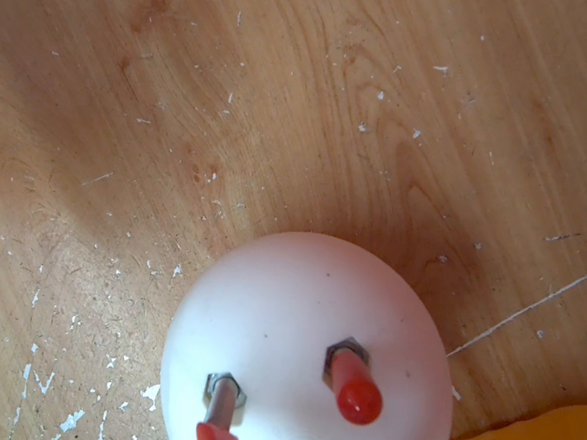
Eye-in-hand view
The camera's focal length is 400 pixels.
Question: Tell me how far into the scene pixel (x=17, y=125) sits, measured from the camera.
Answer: 0.229 meters.

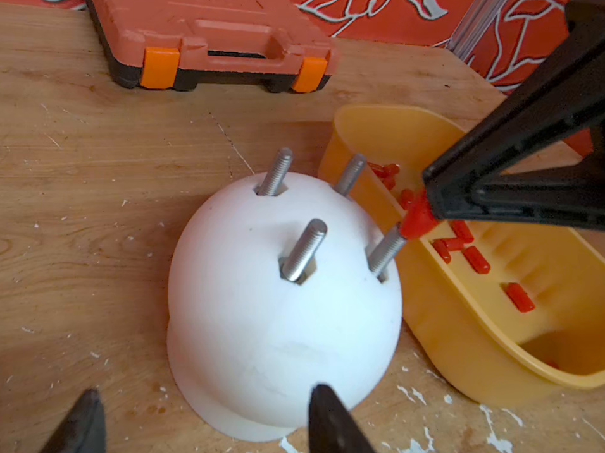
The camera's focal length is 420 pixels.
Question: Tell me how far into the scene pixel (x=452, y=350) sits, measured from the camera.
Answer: 0.312 meters.

